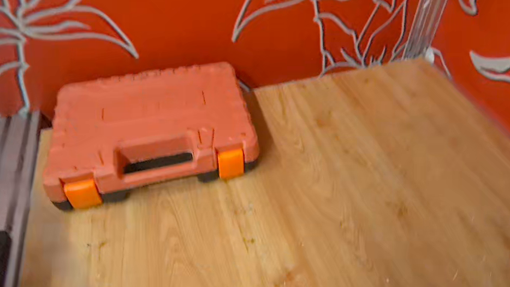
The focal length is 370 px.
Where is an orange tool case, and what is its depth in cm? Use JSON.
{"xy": [154, 133], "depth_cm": 49.6}
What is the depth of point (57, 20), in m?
0.526
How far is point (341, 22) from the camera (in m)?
0.705
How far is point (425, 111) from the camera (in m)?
0.640
